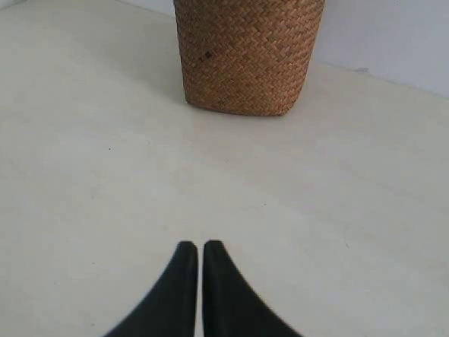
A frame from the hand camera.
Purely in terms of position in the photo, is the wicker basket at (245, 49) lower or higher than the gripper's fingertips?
higher

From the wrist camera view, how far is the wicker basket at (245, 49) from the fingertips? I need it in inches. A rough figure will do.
17 inches

